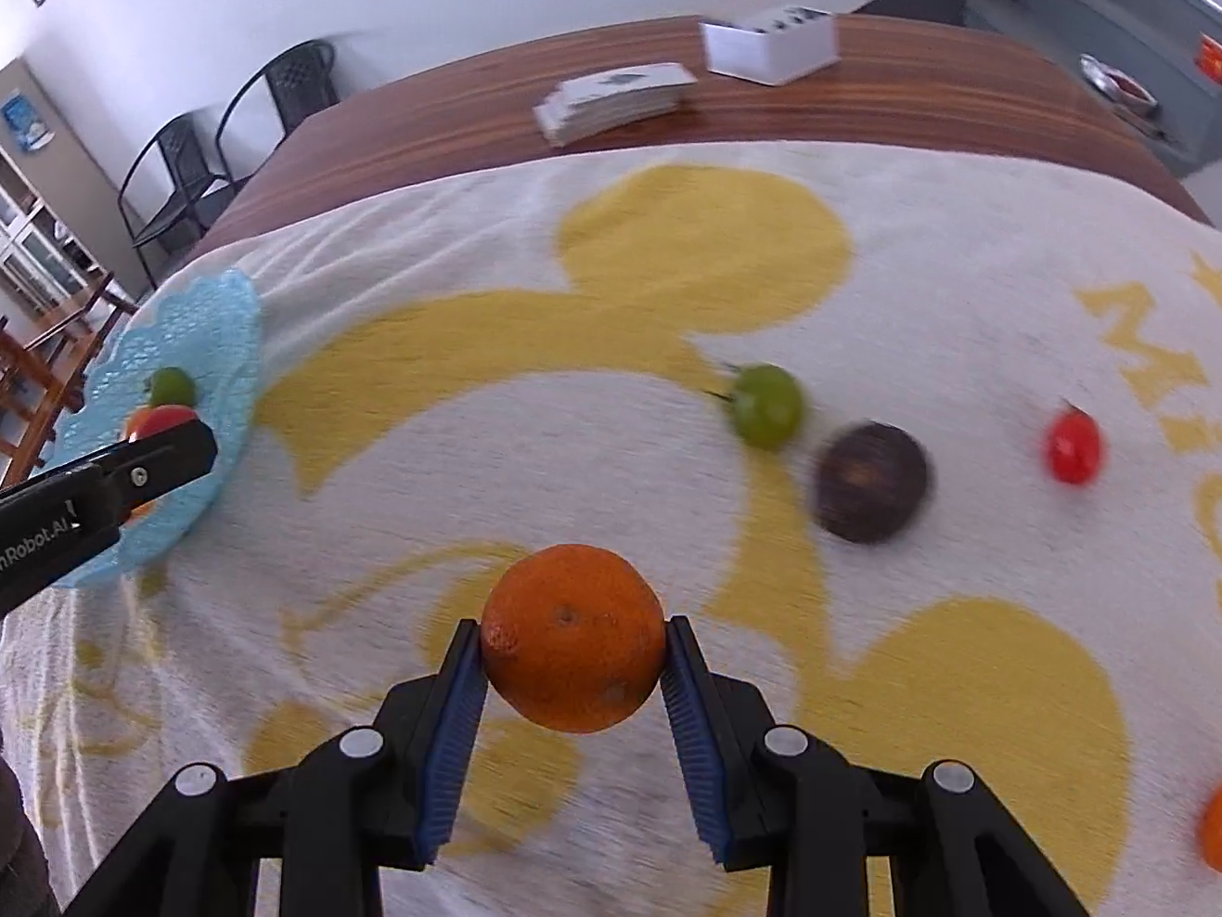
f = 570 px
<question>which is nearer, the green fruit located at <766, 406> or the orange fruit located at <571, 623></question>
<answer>orange fruit</answer>
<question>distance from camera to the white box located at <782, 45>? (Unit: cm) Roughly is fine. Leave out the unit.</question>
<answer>32</answer>
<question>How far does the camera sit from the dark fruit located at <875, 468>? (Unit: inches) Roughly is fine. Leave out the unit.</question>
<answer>6</answer>
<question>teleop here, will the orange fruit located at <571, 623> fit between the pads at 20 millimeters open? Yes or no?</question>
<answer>No</answer>
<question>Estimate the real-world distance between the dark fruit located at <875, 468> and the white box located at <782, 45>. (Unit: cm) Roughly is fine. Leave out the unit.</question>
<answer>38</answer>
